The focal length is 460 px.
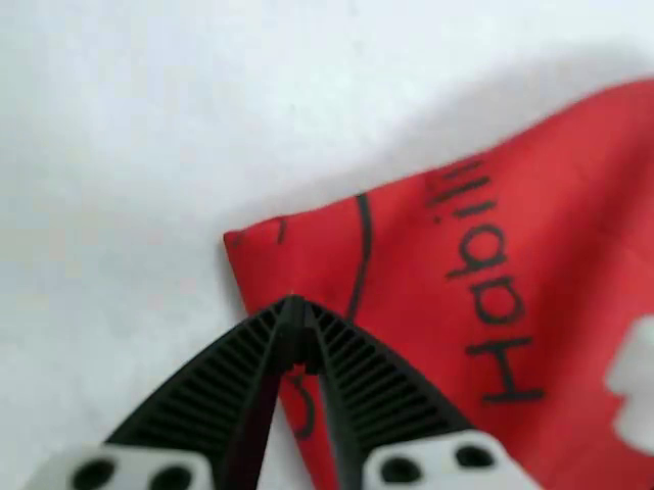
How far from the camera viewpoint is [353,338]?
11.0cm

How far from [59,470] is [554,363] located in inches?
4.57

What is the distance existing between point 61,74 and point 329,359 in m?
0.12

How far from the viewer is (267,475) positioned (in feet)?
0.55

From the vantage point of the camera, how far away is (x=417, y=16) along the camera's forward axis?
5.63 inches

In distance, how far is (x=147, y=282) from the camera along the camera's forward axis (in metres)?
0.15

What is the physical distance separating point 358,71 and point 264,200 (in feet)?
0.17

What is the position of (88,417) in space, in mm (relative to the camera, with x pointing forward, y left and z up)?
(162, 84, -60)

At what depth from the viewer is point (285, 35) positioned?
143 millimetres

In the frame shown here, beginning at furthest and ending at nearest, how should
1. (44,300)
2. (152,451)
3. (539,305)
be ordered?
(44,300) > (539,305) > (152,451)

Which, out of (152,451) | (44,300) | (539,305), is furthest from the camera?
(44,300)

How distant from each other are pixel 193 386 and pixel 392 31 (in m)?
0.12

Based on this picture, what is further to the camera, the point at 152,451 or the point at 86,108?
the point at 86,108

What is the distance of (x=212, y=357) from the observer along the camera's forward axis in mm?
101

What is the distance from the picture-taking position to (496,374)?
0.13 metres

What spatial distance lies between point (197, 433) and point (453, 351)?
8.0 centimetres

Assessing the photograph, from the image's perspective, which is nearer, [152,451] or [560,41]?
[152,451]

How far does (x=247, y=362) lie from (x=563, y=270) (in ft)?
0.29

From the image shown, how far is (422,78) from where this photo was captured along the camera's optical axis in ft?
0.48

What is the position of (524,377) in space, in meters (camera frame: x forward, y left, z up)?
(0.129, -0.055, -0.037)

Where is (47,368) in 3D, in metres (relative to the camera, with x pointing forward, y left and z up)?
(0.158, 0.096, -0.042)

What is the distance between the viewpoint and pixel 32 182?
14.8 centimetres

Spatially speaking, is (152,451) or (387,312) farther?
(387,312)
